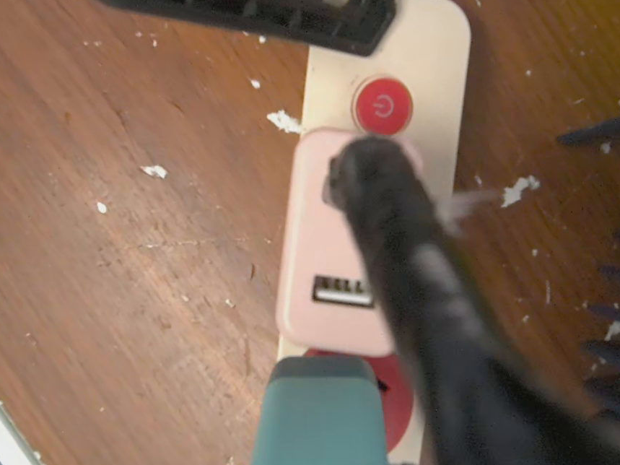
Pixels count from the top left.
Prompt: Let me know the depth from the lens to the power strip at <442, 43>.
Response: 153 millimeters

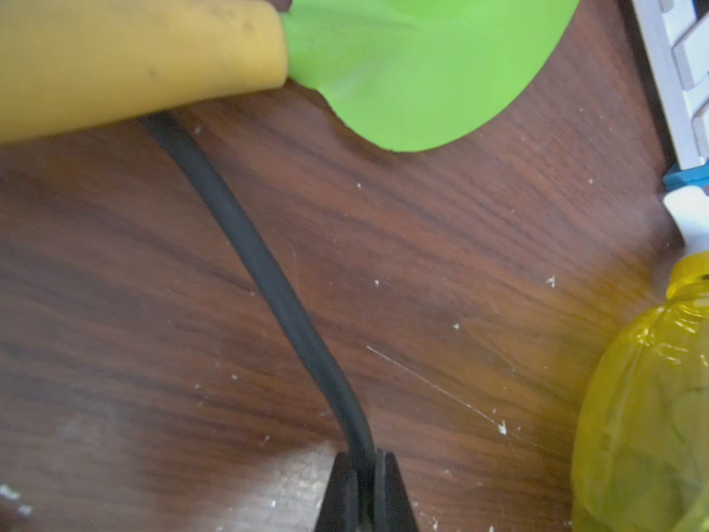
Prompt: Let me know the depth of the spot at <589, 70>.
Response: 141 millimeters

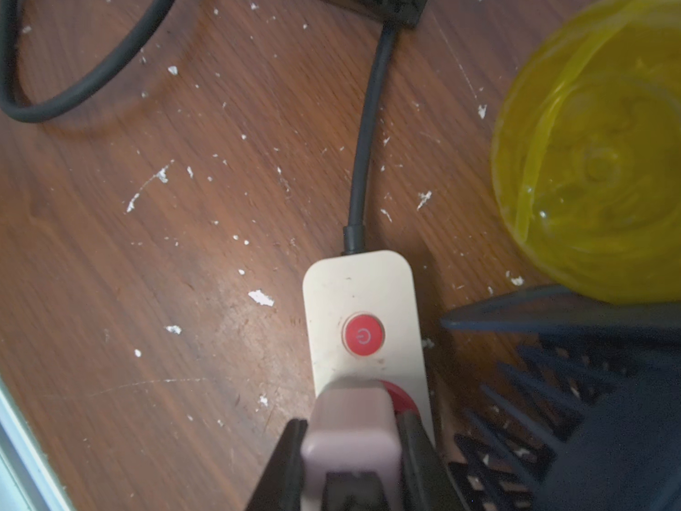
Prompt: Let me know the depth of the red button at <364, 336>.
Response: 108 millimeters

